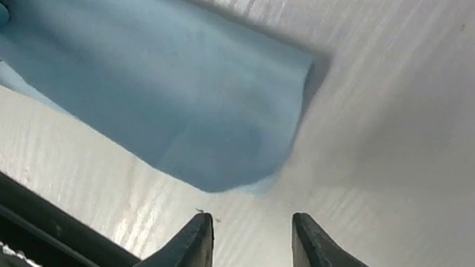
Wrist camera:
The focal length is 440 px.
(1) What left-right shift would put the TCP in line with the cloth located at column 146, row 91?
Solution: Left by 41 millimeters
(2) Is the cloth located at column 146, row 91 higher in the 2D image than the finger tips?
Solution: Yes
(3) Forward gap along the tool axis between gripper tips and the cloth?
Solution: 50 millimeters
